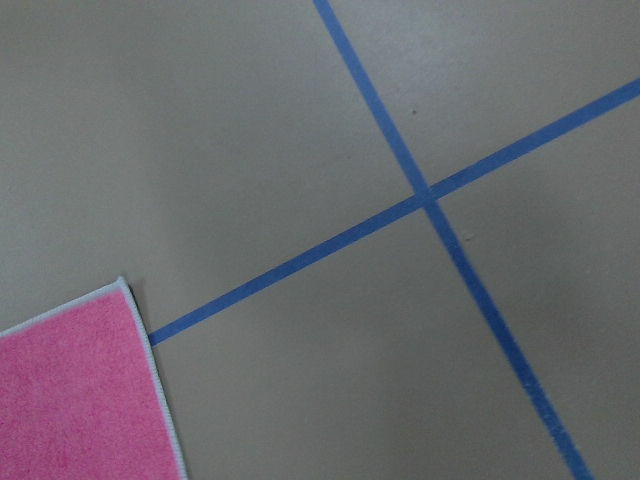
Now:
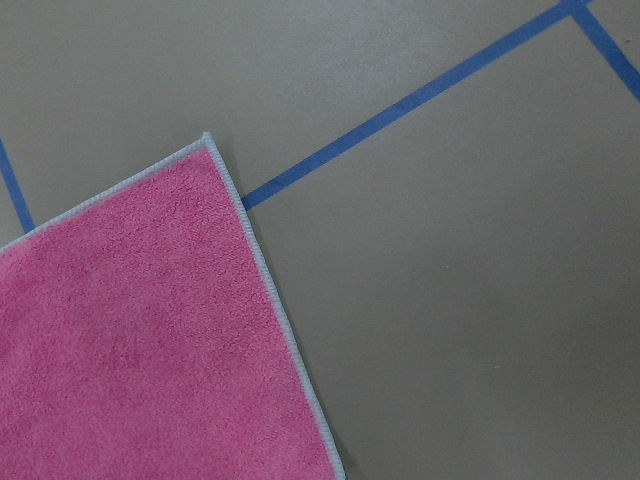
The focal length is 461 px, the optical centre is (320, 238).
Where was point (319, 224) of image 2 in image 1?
[207, 367]
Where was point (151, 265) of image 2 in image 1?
[77, 383]
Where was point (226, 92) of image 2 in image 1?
[140, 238]
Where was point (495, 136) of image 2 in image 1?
[351, 310]
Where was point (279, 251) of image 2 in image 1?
[176, 386]
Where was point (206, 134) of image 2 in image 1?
[121, 278]
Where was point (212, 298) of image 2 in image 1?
[122, 419]
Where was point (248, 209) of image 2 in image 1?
[154, 345]
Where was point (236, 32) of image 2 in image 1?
[150, 184]
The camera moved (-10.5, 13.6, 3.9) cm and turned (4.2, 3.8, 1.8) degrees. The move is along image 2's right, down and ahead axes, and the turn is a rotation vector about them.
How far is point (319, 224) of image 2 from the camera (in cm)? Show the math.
Same point in image 1: (207, 367)
Lens distortion: small
Corrected for the turn = (207, 367) rotated by (-4.2, -3.8, -1.8) degrees = (176, 411)
Disparity in y = 411 − 224 = 187 px
Pixels from centre = 411 − 238 = 173 px
Depth = (focal length × move down − pixels from centre × move ahead) ÷ disparity = (461 × 13.6 − 173 × 3.9) ÷ 187 = (6269.6 − 674.7) ÷ 187 = 5594.9 ÷ 187 = 29.9 cm
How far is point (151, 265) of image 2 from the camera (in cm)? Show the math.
Same point in image 1: (77, 383)
Lens distortion: small
Corrected for the turn = (77, 383) rotated by (-4.2, -3.8, -1.8) degrees = (35, 436)
Disparity in y = 436 − 265 = 171 px
Pixels from centre = 436 − 238 = 198 px
Depth = (focal length × move down − pixels from centre × move ahead) ÷ disparity = (461 × 13.6 − 198 × 3.9) ÷ 171 = (6269.6 − 772.2) ÷ 171 = 5497.4 ÷ 171 = 32.1 cm
